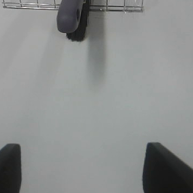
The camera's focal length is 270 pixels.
horizontal and vertical TCP correction for the brush at pixel (73, 4) - Left: 0.5 centimeters; up: 5.2 centimeters
remaining stroke from the fingertips to the brush at pixel (73, 4) - 27.4 centimeters
